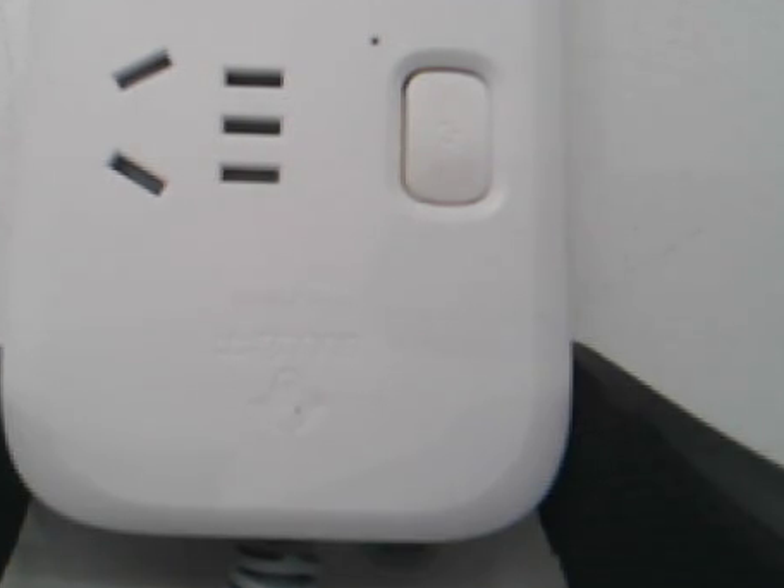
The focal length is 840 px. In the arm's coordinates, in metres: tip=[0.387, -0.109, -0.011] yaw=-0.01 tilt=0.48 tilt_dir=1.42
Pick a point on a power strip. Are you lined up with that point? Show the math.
Power strip: pixel (289, 270)
Spot straight below the gripper: (288, 440)
Error right in the picture ≈ -0.001 m
Error up in the picture ≈ 0.023 m
Picture right, in the arm's axes = (cos(yaw), sin(yaw)) = (cos(-0.01), sin(-0.01)) = (1.000, -0.010)
Picture up, in the arm's axes = (-sin(yaw), cos(yaw)) = (0.010, 1.000)
Move = error right × picture right + error up × picture up = -0.001 × (1.000, -0.010) + 0.023 × (0.010, 1.000) = (-0.001, 0.023) m
New position = tip + move = (0.387, -0.109) + (-0.001, 0.023) = (0.386, -0.086) m
Distance to move = √((-0.001)² + 0.023²) = 0.023 m
Lined up (within 0.02 m)? 0.023 ≥ 0.02, so no
